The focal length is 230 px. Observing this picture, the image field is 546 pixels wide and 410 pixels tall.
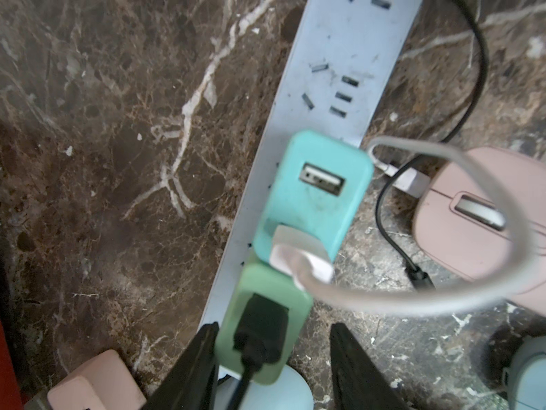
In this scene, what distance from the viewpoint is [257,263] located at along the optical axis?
71 mm

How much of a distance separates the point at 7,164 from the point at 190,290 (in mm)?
164

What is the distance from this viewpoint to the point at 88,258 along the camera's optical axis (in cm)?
17.6

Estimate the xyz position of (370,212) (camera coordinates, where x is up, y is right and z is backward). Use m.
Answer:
(-0.004, 0.058, -0.137)

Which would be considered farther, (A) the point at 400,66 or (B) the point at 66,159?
(B) the point at 66,159

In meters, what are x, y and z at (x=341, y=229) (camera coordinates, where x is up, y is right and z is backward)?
(-0.007, 0.020, -0.065)

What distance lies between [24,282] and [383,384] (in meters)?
0.270

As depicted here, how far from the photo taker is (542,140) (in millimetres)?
117

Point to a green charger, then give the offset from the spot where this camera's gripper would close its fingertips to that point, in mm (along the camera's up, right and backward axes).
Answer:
[297,314], offset (18, 7, 24)

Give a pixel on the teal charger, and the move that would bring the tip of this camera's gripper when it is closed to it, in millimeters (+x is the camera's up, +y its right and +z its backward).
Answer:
(314, 199), offset (52, 11, 30)

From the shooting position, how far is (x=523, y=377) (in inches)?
4.81

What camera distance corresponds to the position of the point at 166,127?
0.484 ft

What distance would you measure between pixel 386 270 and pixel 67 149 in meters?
0.228

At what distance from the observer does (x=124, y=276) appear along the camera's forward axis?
174 mm

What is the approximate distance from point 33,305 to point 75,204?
0.334ft

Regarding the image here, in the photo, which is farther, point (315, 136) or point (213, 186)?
point (213, 186)

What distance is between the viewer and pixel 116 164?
15.8cm

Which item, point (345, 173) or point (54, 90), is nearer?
point (345, 173)

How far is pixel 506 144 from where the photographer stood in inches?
4.72
